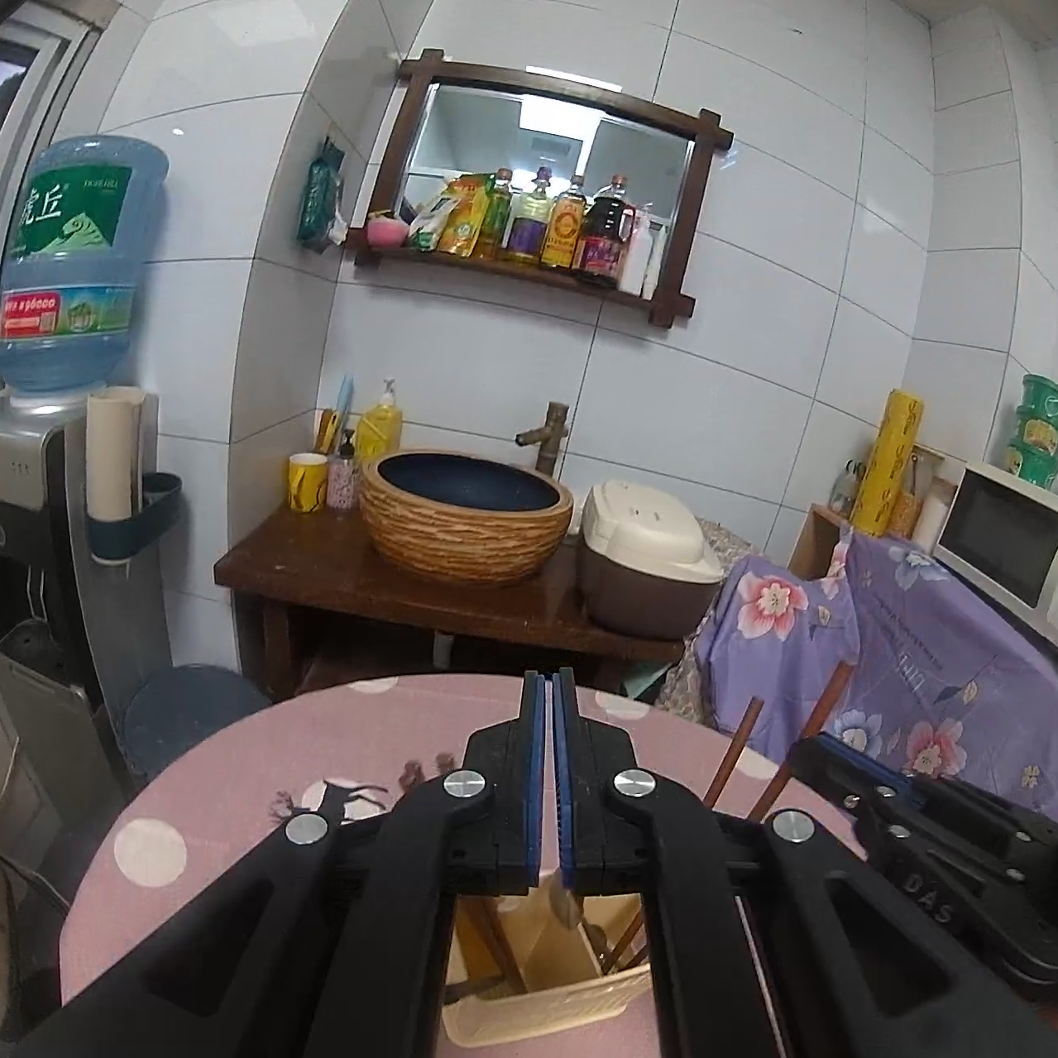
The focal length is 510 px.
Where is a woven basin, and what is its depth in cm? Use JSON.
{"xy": [463, 518], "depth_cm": 73.5}
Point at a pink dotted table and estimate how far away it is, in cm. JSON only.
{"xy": [217, 794], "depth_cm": 34.8}
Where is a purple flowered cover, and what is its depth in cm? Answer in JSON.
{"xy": [960, 644], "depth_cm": 69.6}
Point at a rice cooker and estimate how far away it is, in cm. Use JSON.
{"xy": [646, 562], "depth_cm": 72.7}
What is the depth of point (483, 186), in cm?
82.6
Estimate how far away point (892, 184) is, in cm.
88.6
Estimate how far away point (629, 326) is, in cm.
104.9
